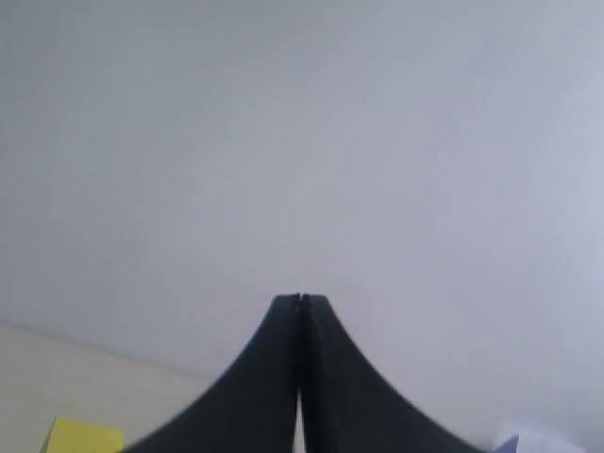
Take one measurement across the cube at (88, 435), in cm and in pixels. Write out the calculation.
True span ≈ 6.4 cm
Opposite edges: (47, 435), (124, 435)
Span in the image = 124 - 47 = 77 px
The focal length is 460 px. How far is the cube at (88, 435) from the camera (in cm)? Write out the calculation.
Distance = focal length × true span / span in the image = 460 × 6.4 / 77 = 38.2 cm
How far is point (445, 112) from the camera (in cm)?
66.4
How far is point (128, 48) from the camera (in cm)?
58.1
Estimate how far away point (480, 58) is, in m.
0.65
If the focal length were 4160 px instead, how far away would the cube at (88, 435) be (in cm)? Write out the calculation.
Distance = focal length × true span / span in the image = 4160 × 6.4 / 77 = 345.8 cm
